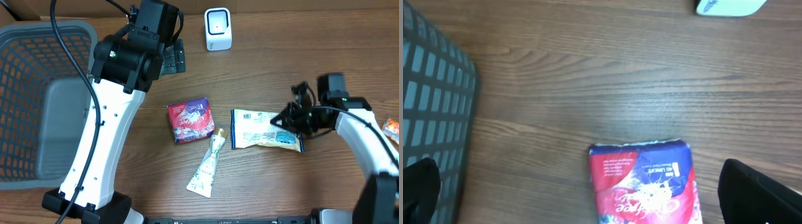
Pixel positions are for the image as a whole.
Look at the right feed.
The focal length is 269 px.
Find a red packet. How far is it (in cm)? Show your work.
Position in the image: (644, 181)
Endpoints: (593, 189), (695, 182)
Apparent span = √((695 - 593)² + (189 - 182)²) = 102 px
Actual span ≈ 13.1 cm
Distance = focal length · actual span / apparent span = 269 · 13.1 / 102 = 34.5 cm
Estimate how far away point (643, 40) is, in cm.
43.7
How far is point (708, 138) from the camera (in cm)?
39.7
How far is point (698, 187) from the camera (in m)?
0.386
